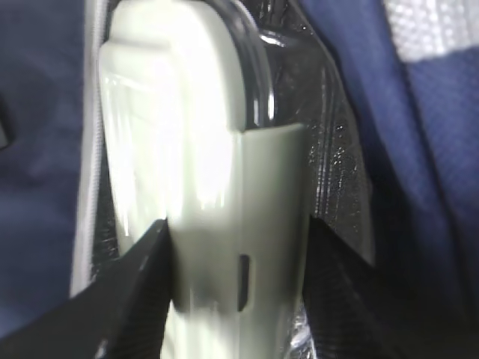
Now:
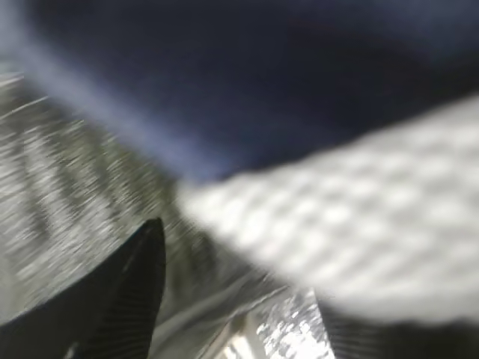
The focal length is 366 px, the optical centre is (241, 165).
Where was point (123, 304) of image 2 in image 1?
on the gripper
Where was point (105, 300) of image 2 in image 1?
on the gripper
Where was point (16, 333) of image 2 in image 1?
on the gripper
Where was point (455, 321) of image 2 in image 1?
on the gripper
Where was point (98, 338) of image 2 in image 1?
on the gripper
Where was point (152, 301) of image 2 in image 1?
on the gripper
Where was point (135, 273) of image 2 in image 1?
on the gripper
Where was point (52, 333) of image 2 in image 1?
on the gripper
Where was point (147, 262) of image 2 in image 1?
on the gripper
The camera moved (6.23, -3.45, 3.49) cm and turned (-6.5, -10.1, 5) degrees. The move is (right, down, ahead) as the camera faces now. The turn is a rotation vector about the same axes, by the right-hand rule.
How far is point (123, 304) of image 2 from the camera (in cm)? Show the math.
In image 1: it moves with the camera, so can't triangulate
Depth ~ 8.1 cm
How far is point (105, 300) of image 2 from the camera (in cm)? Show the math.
In image 1: it moves with the camera, so can't triangulate
Depth ~ 7.4 cm
